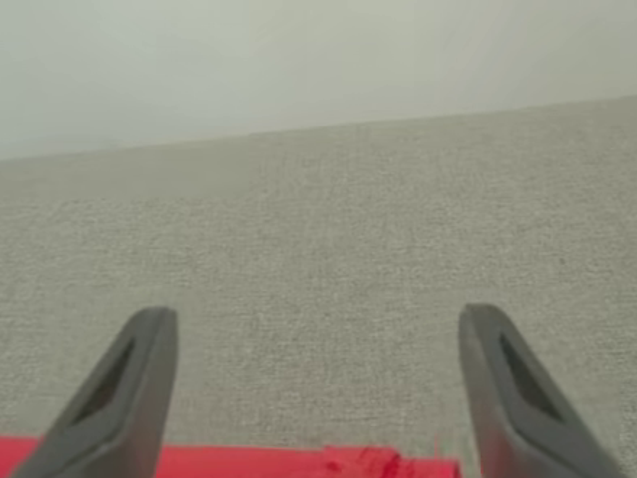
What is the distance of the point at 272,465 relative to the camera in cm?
20.7

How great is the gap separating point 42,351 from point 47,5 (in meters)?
0.37

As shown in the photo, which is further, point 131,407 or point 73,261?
point 73,261

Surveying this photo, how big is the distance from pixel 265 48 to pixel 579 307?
38.1cm

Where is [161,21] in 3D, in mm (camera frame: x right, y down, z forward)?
(-124, -171, 564)

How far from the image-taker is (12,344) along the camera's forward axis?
0.29 m

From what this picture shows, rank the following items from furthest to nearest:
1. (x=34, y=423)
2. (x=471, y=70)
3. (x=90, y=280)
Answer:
(x=471, y=70), (x=90, y=280), (x=34, y=423)

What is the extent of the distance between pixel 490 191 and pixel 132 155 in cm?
21.8

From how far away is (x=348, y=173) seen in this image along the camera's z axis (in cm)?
38.0

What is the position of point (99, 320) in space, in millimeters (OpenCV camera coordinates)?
(-89, 33, 291)

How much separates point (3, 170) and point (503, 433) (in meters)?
0.42

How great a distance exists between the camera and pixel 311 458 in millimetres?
211

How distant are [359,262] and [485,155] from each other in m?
0.12

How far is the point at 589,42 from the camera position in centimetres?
55.7

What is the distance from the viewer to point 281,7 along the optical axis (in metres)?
0.55

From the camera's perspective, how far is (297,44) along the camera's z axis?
570 mm

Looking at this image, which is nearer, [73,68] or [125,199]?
[125,199]

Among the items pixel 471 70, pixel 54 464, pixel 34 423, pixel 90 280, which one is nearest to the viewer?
pixel 54 464

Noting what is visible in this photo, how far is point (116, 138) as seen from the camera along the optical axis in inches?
24.47

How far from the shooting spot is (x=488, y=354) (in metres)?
0.10

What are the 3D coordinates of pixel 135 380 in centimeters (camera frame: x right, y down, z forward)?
(-2.4, 1.8, 9.2)

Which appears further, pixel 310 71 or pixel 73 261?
pixel 310 71

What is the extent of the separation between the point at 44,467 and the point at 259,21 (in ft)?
1.71
